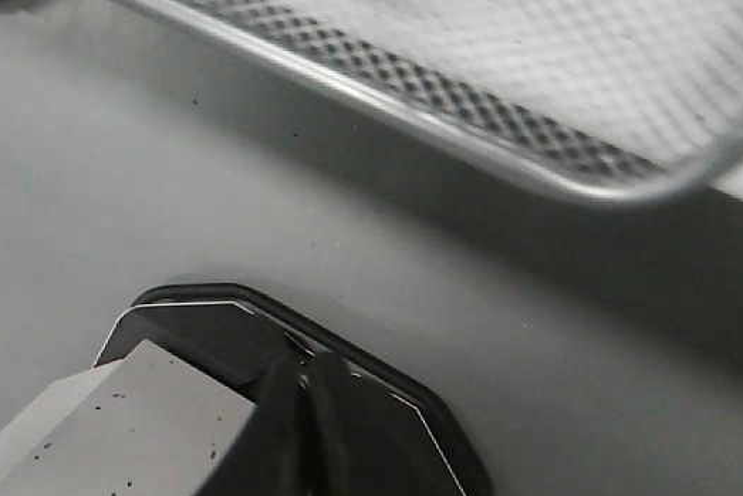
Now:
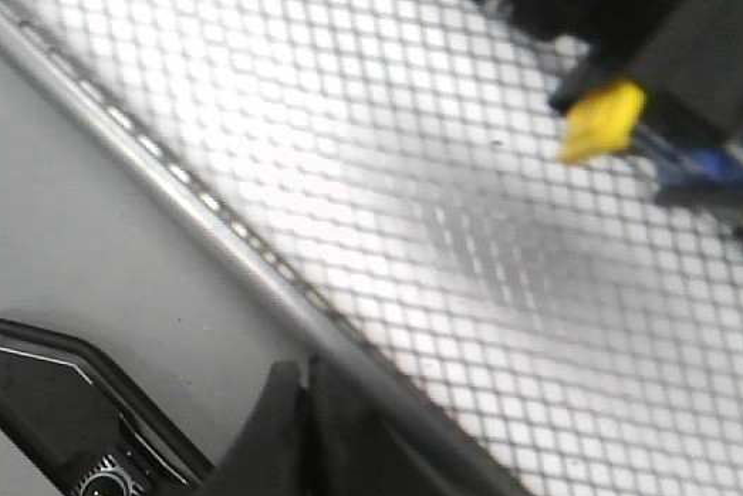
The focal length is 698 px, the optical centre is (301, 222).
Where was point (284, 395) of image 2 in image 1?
on the gripper
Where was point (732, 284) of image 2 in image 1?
out of view
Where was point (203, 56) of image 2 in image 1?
out of view
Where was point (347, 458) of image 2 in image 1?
on the gripper
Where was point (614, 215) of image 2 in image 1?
out of view
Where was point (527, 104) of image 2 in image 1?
out of view
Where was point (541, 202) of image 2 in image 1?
out of view
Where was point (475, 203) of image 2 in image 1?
out of view
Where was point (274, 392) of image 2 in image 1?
on the gripper
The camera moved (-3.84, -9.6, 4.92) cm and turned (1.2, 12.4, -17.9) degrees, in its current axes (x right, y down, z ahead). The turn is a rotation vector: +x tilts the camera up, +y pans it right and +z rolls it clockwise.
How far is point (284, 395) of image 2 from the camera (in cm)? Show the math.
In image 1: it moves with the camera, so can't triangulate
Depth by eye ≈ 9.8 cm
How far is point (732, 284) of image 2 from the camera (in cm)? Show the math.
In image 1: out of view, so can't triangulate
Depth by eye ≈ 20.1 cm
